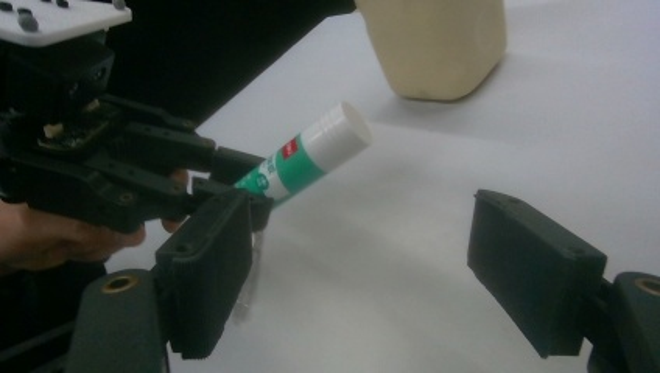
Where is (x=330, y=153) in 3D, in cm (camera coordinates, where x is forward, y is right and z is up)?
(16.3, 0.1, 1.6)

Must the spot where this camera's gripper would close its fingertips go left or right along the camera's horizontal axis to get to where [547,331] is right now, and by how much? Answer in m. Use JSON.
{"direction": "right", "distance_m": 0.037}

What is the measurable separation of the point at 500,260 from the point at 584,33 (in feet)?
0.906

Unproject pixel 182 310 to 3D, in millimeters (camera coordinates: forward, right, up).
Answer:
(67, -29, -25)

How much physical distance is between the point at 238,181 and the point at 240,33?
2.135 feet

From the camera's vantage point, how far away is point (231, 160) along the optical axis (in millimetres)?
199

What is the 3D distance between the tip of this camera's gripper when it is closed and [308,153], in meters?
0.059

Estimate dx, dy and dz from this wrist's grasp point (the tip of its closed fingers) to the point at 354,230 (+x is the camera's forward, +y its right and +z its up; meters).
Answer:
(0.116, 0.008, -0.023)

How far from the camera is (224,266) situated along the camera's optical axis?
0.254ft

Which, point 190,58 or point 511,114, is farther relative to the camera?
point 190,58

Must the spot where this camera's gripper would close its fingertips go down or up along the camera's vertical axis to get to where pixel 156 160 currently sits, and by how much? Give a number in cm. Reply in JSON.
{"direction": "up", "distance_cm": 2.2}

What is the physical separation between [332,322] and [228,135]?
31.0 centimetres

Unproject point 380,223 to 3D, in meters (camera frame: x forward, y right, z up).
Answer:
(0.223, 0.034, -0.024)

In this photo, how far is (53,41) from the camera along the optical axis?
0.448 ft

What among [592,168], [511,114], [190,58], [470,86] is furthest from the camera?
[190,58]

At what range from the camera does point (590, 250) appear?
0.215 ft

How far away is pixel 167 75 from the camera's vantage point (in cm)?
75.9

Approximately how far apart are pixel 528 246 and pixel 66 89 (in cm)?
19.4

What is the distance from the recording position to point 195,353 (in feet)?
0.230

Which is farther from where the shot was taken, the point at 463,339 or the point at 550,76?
the point at 550,76

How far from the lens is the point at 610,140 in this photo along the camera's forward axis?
0.623 ft

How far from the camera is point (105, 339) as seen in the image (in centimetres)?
5.1

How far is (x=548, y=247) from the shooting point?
0.226ft

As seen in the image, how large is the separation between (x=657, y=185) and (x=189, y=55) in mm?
805

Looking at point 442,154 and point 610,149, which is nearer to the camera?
point 610,149

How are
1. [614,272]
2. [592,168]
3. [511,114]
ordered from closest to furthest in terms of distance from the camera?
[614,272]
[592,168]
[511,114]

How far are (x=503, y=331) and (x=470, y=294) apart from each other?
22 millimetres
